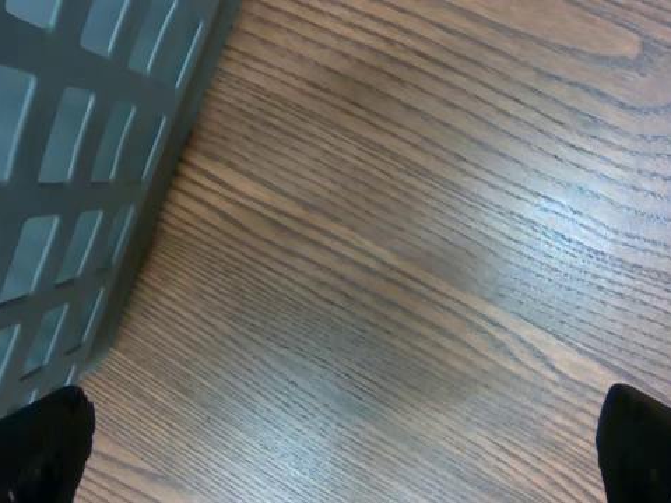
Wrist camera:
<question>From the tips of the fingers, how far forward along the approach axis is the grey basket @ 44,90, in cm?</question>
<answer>I'd say 5.8 centimetres.</answer>
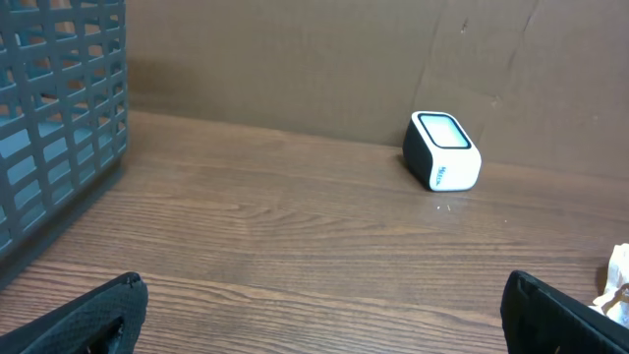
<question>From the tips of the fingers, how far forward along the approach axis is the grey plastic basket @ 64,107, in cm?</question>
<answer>I'd say 20.3 centimetres.</answer>
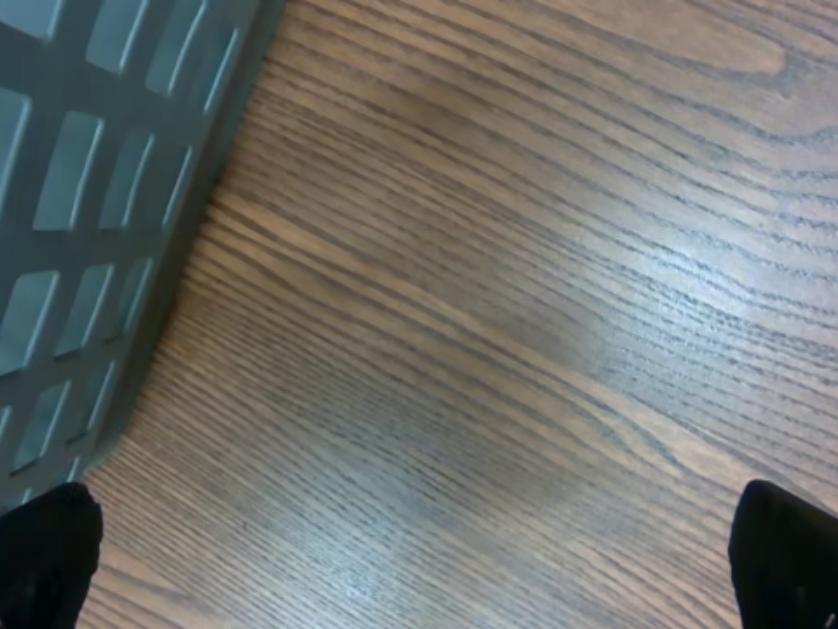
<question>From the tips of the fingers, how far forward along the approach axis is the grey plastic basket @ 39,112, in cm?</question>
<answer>I'd say 4.4 centimetres.</answer>
